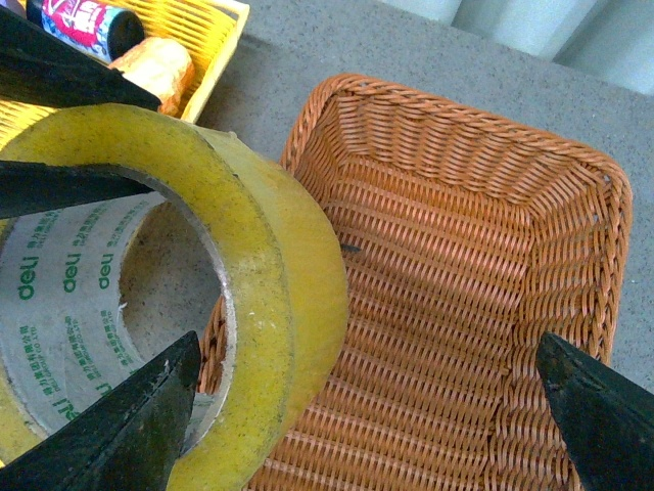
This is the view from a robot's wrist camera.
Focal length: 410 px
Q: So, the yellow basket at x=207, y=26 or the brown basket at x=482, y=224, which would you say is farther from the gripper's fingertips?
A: The yellow basket.
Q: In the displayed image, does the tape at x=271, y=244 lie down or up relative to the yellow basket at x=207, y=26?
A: Down.
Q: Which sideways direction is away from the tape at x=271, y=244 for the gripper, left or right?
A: Right.
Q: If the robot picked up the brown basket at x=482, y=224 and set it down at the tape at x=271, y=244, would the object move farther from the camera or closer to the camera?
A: Closer.
